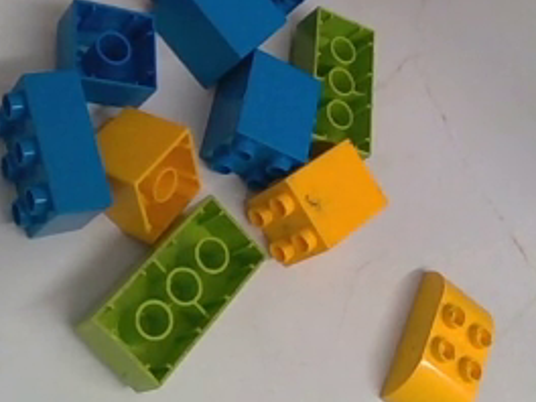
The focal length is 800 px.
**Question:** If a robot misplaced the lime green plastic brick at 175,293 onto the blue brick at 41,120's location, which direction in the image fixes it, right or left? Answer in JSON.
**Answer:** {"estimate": "right"}

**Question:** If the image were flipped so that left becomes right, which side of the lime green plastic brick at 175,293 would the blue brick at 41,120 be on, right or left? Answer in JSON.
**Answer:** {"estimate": "right"}

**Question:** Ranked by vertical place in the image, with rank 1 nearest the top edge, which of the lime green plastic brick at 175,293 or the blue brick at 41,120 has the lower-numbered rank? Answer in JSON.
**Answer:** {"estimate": "the blue brick"}

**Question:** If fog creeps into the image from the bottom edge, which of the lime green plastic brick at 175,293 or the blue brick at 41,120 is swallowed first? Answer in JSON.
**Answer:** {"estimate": "the lime green plastic brick"}

